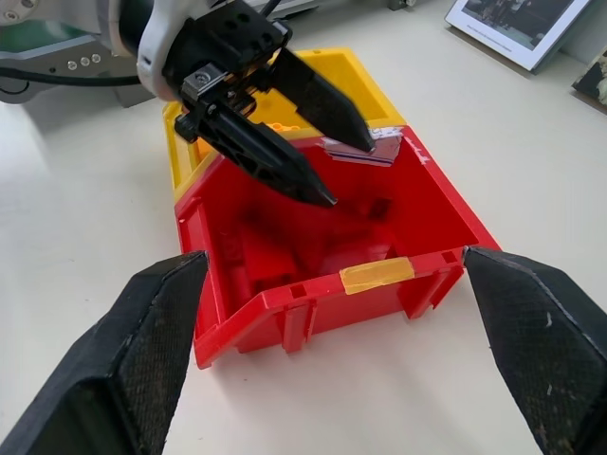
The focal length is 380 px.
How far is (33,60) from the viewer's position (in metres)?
0.31

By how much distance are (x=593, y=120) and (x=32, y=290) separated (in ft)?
1.99

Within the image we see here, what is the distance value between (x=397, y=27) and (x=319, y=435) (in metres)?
0.57

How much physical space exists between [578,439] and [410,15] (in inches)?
26.18

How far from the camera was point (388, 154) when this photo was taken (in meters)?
0.27

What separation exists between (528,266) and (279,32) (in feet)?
0.55

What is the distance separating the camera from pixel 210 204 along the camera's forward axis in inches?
10.02

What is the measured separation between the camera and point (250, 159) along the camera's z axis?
7.08 inches

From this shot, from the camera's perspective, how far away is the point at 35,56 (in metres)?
0.31

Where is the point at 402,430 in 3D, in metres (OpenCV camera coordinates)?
(0.062, 0.121, 0.221)

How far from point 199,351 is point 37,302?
0.14 m

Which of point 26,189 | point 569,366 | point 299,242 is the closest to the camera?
point 569,366

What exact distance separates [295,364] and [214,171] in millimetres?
134

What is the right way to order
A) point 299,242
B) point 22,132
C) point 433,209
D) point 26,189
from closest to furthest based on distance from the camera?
point 433,209
point 299,242
point 26,189
point 22,132

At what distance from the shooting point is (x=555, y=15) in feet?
1.54

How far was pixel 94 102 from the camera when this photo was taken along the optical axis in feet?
1.28

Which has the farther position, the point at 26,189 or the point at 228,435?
the point at 26,189

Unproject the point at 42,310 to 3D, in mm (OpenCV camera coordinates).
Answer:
(-174, 57, 252)

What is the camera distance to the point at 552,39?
0.47 m

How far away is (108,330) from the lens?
0.06 meters

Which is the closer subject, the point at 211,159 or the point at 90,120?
the point at 211,159

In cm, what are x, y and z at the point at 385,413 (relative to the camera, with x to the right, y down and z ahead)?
(5.3, 11.3, 22.6)

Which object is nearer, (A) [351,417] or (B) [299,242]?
(A) [351,417]
